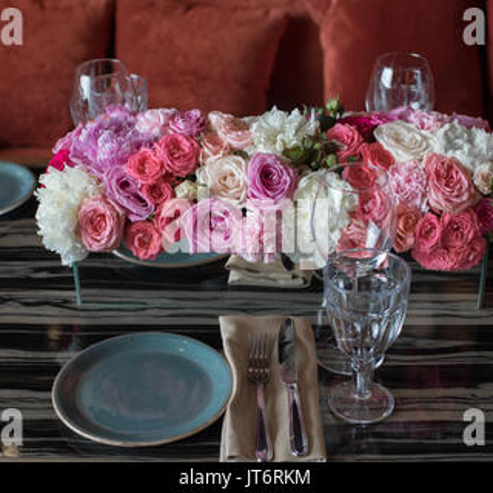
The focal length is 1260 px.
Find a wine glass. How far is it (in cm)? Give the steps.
Location: (350, 228)
Endpoints: (327, 368), (361, 164)
Apparent size = √((361 − 327)² + (368 − 164)²) = 207 px
True size ≈ 23.3 cm
Distance = focal length × true size / apparent size = 1260 × 23.3 / 207 = 141.8 cm
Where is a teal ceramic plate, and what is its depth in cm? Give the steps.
Location: (142, 389)
Endpoints: (53, 399), (231, 379)
Apparent size = √((231 − 53)² + (399 − 379)²) = 179 px
True size ≈ 19.8 cm
Distance = focal length × true size / apparent size = 1260 × 19.8 / 179 = 139.4 cm
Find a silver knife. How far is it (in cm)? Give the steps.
Location: (291, 389)
Endpoints: (284, 321), (299, 455)
Apparent size = √((299 − 284)² + (455 − 321)²) = 135 px
True size ≈ 15.0 cm
Distance = focal length × true size / apparent size = 1260 × 15.0 / 135 = 140.0 cm
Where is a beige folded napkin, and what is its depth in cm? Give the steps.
Location: (273, 392)
Endpoints: (262, 316), (276, 461)
Apparent size = √((276 − 262)² + (461 − 316)²) = 146 px
True size ≈ 15.7 cm
Distance = focal length × true size / apparent size = 1260 × 15.7 / 146 = 135.5 cm
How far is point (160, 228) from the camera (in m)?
1.454
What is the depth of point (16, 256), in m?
1.647
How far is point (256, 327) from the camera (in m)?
1.467
